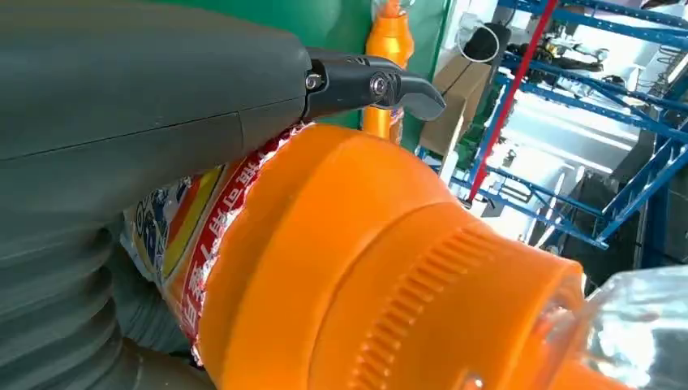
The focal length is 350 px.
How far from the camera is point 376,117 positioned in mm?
598

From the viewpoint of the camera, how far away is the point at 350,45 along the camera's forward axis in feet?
1.675
